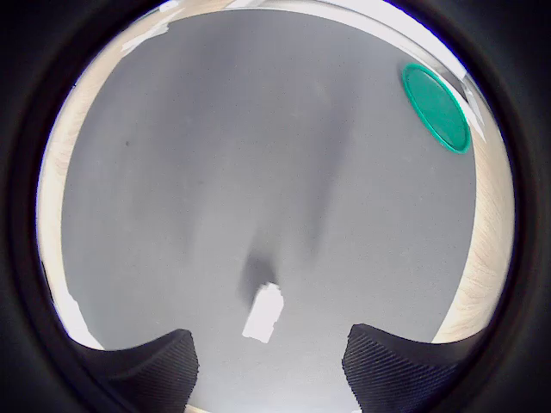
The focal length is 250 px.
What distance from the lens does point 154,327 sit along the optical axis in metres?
0.126

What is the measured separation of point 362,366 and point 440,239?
0.356 feet

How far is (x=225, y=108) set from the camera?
4.99 inches

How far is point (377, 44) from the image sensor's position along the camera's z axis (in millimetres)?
127

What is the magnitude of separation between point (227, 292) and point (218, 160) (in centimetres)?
7.3

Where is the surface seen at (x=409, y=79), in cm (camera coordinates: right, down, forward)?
(10.4, -10.6, 12.5)

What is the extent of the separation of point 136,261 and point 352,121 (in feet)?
0.520

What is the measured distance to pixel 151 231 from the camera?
12.7 cm

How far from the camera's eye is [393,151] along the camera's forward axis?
126 millimetres

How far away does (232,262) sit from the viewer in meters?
0.126

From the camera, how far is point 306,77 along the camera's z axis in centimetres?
12.7

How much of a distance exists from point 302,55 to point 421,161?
106 mm

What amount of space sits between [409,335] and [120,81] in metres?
0.331

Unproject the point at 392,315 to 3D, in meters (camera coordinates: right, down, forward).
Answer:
(0.074, 0.067, 0.126)

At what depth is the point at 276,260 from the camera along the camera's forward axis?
126 millimetres

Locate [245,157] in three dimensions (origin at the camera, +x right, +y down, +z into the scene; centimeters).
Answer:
(-1.7, -3.0, 12.7)

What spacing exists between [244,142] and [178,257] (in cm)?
7.4

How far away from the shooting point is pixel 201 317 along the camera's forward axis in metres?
0.126
